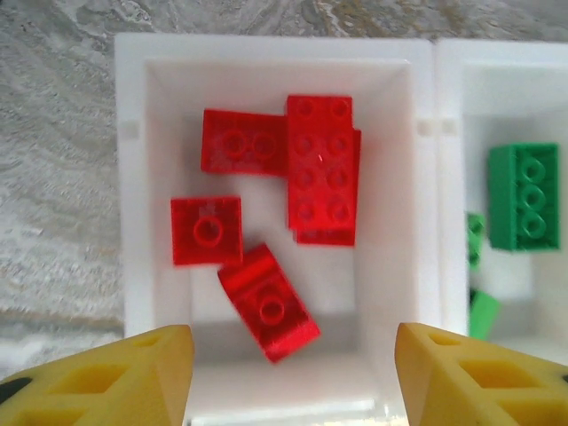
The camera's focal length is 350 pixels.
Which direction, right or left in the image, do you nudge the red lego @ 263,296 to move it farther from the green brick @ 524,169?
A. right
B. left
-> B
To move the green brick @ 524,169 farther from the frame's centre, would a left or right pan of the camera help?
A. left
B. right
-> A
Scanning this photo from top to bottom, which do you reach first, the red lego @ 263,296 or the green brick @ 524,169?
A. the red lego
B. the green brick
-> B
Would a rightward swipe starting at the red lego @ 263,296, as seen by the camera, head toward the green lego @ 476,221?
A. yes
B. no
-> A
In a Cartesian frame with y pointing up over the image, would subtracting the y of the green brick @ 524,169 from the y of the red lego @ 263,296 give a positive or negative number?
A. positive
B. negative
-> B
